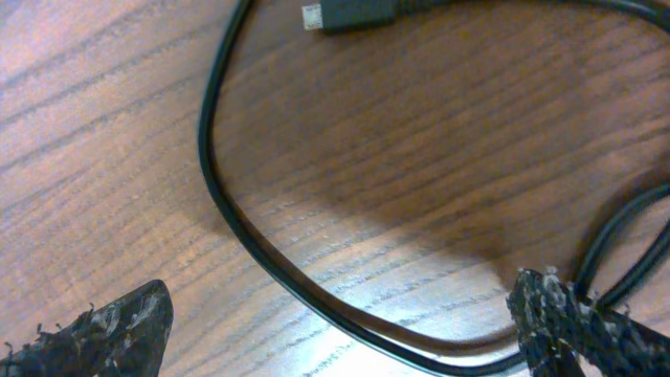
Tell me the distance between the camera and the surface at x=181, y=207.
123 millimeters
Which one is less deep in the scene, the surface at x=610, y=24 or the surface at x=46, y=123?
the surface at x=610, y=24
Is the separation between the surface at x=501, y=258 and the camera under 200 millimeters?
yes
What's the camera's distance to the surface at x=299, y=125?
110 millimeters
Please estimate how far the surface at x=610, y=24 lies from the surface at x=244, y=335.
148 millimeters
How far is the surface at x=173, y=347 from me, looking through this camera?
132 millimeters
